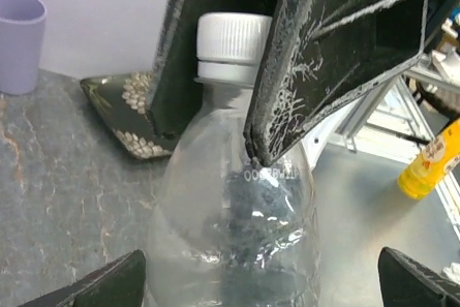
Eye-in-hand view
Q: Is the white cap at a distance of less than 14 centimetres from the tips of the gripper fingers?
A: yes
Q: Is the bottle @ 233,289 at a distance of less than 1 centimetre from the tips of the gripper fingers?
A: no
